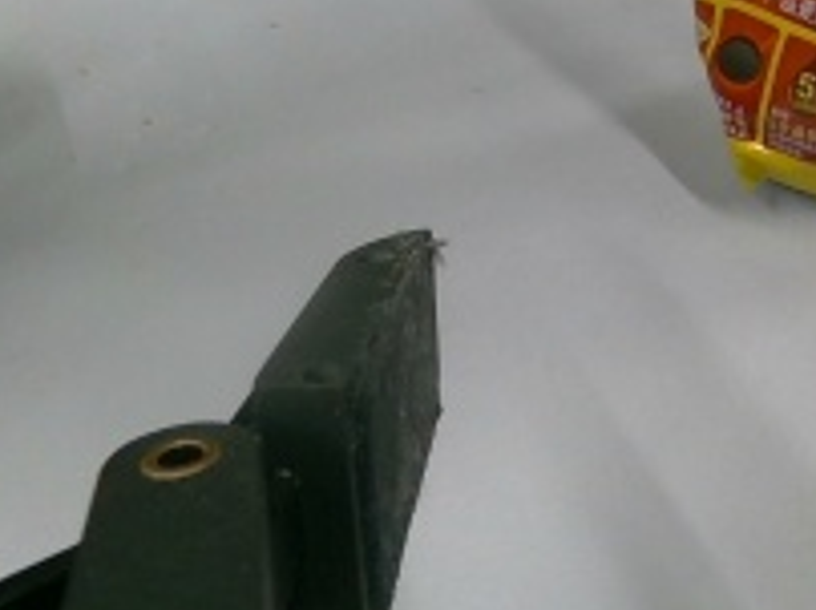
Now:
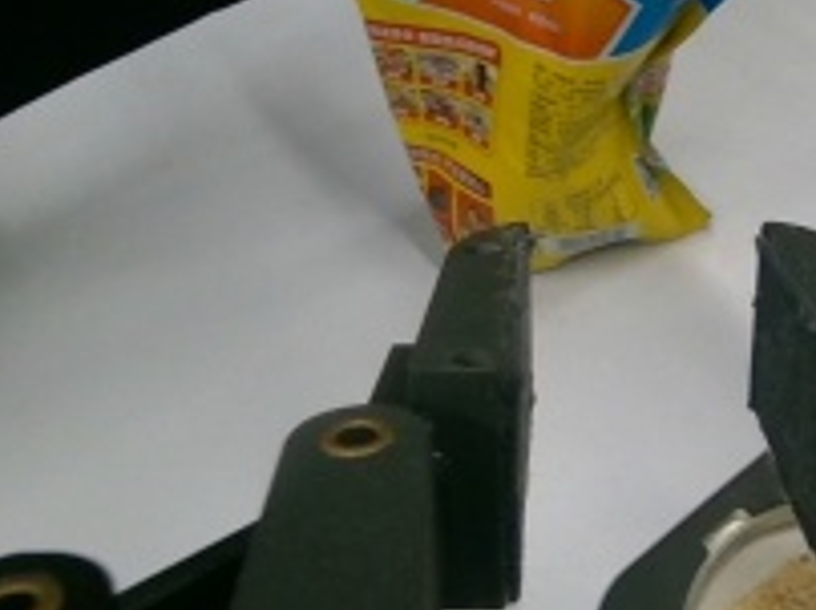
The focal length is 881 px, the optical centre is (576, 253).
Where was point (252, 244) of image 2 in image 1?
[398, 134]
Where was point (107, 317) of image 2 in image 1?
[177, 222]
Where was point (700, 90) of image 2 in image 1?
out of view
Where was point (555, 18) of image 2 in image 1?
out of view
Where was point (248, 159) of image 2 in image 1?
[392, 24]
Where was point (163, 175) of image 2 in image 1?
[270, 39]
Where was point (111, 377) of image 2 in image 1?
[176, 311]
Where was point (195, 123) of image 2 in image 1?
out of view
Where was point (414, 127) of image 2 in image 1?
out of view
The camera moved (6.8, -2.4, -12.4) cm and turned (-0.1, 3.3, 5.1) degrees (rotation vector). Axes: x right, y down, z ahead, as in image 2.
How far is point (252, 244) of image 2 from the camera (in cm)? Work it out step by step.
Same point in image 1: (398, 134)
Lens distortion: small
Without the rotation = (398, 134) rotated by (0.1, -3.3, -5.1) degrees = (334, 150)
Parallax in y = 150 - 244 = -94 px
Pixels from centre = 150 - 253 = -103 px
Depth = (focal length * move down - pixels from centre * move ahead) / parallax = (881 * (-2.4) - (-103) * (-12.4)) / (-94) = (-2114.4 - 1277.2) / (-94) = -3391.6 / (-94) = 36.1 cm
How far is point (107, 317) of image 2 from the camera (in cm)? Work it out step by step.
Same point in image 1: (177, 222)
Lens distortion: small
Without the rotation = (177, 222) rotated by (0.1, -3.3, -5.1) degrees = (113, 258)
Parallax in y = 258 - 317 = -59 px
Pixels from centre = 258 - 253 = 5 px
Depth = (focal length * move down - pixels from centre * move ahead) / parallax = (881 * (-2.4) - 5 * (-12.4)) / (-59) = (-2114.4 - (-62)) / (-59) = -2052.4 / (-59) = 34.8 cm
